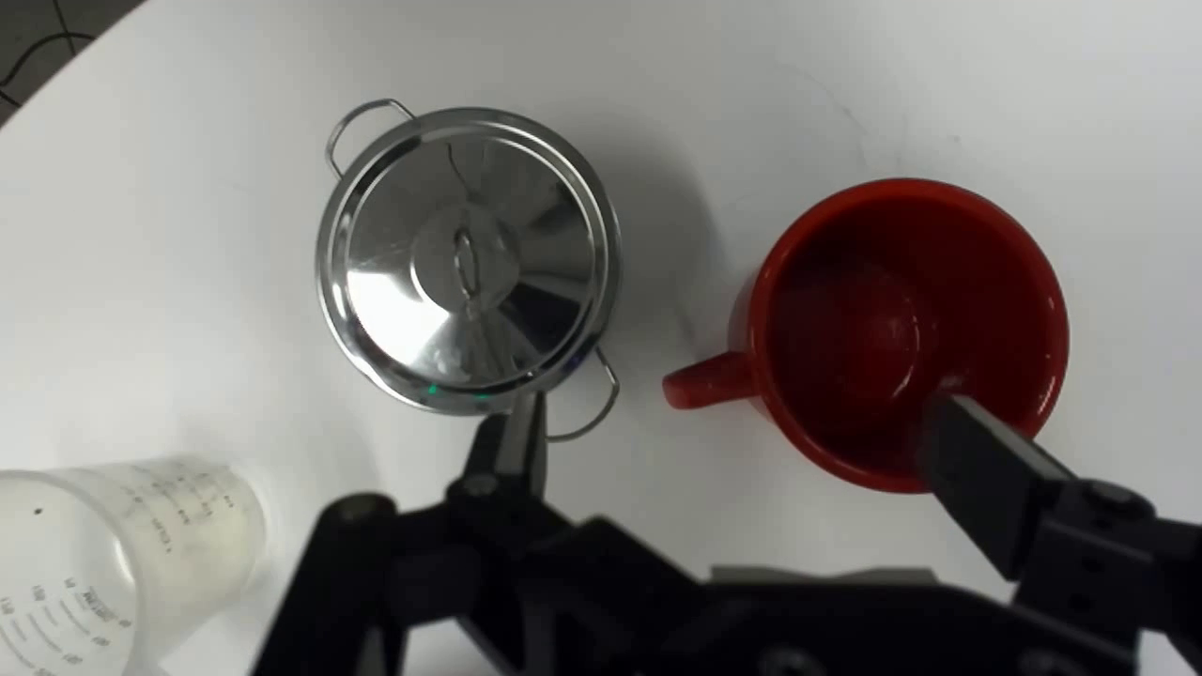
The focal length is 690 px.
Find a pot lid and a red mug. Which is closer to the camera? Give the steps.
Pot lid: at (470, 238), depth ≈ 22.0 cm
Red mug: at (899, 308), depth ≈ 27.2 cm
Comparison: 22.0 < 27.2
Answer: pot lid
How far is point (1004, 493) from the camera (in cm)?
13.0
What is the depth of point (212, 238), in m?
0.293
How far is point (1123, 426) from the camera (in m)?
0.274
